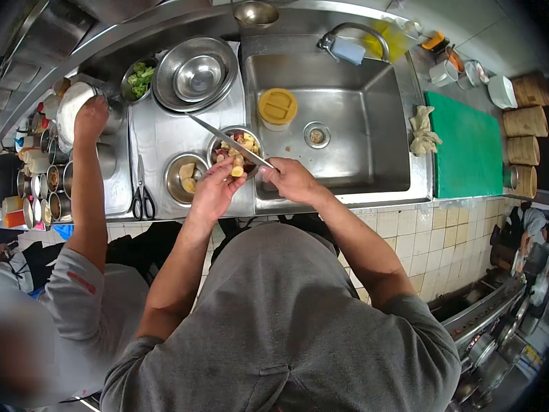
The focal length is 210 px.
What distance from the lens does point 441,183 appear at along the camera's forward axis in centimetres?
58.6

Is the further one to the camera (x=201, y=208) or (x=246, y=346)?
(x=201, y=208)

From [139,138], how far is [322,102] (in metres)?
0.803

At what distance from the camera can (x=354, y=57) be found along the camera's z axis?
0.521 m

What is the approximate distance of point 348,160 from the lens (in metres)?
0.911

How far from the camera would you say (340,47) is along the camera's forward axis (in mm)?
515

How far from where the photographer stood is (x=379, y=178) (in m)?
0.933

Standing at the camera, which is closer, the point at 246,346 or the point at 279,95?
the point at 246,346

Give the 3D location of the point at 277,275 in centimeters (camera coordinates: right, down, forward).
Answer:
(0.5, 9.8, 28.6)

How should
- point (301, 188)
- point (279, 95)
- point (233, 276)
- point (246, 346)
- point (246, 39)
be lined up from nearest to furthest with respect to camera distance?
1. point (246, 346)
2. point (233, 276)
3. point (301, 188)
4. point (246, 39)
5. point (279, 95)

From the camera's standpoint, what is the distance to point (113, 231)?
66.19 inches

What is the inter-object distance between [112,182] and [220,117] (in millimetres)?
475

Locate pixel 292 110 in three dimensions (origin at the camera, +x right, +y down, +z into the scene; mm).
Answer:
(68, -348, 717)

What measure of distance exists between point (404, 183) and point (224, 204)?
937mm

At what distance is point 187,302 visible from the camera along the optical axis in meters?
0.372

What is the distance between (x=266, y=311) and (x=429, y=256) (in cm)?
227.8

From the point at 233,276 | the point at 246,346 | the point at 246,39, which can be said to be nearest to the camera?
the point at 246,346

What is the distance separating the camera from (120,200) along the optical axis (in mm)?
608

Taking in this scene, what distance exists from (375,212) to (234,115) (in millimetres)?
1377

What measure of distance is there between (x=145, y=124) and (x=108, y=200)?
0.328 metres

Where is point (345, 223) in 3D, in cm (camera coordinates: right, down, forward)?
(14.3, 3.4, 40.6)

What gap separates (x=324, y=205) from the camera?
410mm
